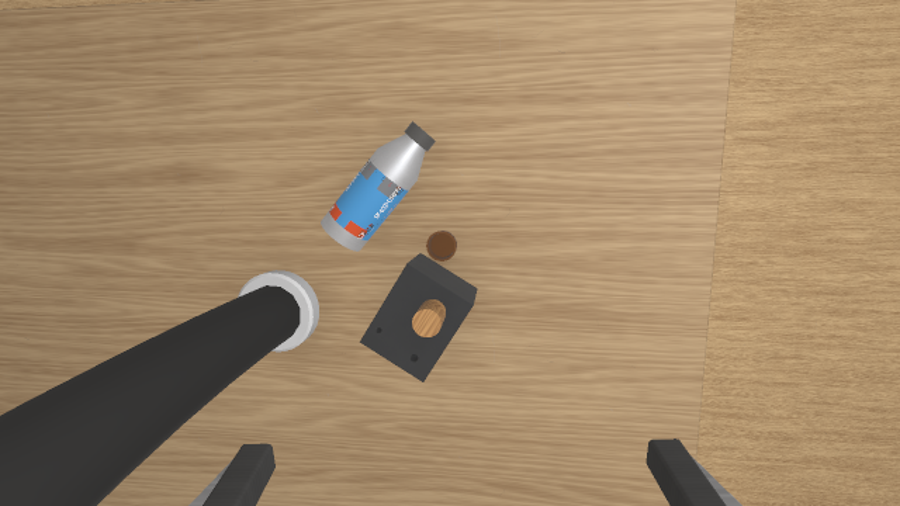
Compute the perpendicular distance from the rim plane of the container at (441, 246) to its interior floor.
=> 1 centimeter.
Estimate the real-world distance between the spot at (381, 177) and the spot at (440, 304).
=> 13 centimeters.
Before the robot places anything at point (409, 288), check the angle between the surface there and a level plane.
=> 0 degrees.
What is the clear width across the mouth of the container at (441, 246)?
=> 3 centimeters.
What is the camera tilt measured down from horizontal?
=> 80 degrees.
